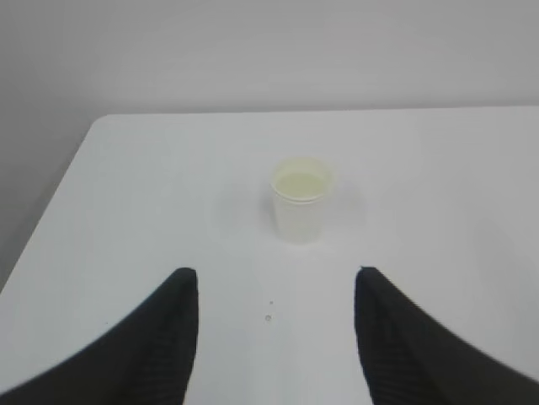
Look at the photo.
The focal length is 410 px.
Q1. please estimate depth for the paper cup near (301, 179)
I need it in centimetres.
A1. Roughly 48.0 cm

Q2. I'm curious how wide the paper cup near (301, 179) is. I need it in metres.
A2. Roughly 0.053 m

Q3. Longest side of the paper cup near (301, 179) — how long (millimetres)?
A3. Roughly 98 mm

